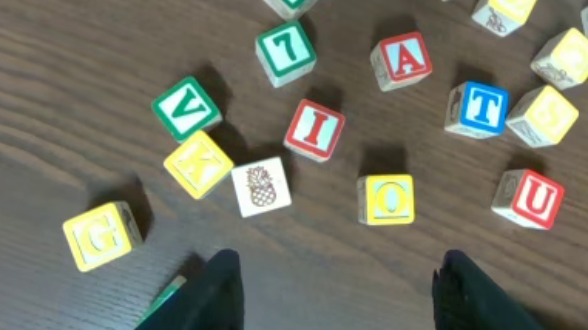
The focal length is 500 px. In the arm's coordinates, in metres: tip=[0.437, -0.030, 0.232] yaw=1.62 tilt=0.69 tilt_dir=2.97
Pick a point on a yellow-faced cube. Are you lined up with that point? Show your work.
Yellow-faced cube: at (199, 164)
Where the gripper would land if it went straight down: (269, 230)
Gap right in the picture: about -0.043 m
Gap up in the picture: about 0.039 m
Picture right, in the arm's axes = (cos(yaw), sin(yaw)) = (cos(1.62), sin(1.62)) = (-0.049, 0.999)
Picture up, in the arm's axes = (-sin(yaw), cos(yaw)) = (-0.999, -0.049)
Move = gap right * picture right + gap up * picture up = -0.043 * (-0.049, 0.999) + 0.039 * (-0.999, -0.049) = (-0.037, -0.045) m
Target = tip + move = (0.437, -0.030) + (-0.037, -0.045) = (0.400, -0.075) m
Distance to move = sqrt((-0.037)^2 + (-0.045)^2) = 0.058 m
Lined up (within 0.02 m)? 0.058 >= 0.02, so no
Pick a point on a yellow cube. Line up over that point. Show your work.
Yellow cube: at (508, 0)
Where the gripper would land if it went straight down: (269, 230)
Gap right in the picture: about 0.157 m
Gap up in the picture: about 0.155 m
Picture right, in the arm's axes = (cos(yaw), sin(yaw)) = (cos(1.62), sin(1.62)) = (-0.049, 0.999)
Picture up, in the arm's axes = (-sin(yaw), cos(yaw)) = (-0.999, -0.049)
Move = gap right * picture right + gap up * picture up = 0.157 * (-0.049, 0.999) + 0.155 * (-0.999, -0.049) = (-0.163, 0.149) m
Target = tip + move = (0.437, -0.030) + (-0.163, 0.149) = (0.274, 0.119) m
Distance to move = sqrt((-0.163)^2 + 0.149^2) = 0.221 m
Lined up before moving (within 0.02 m)? 0.221 >= 0.02, so no
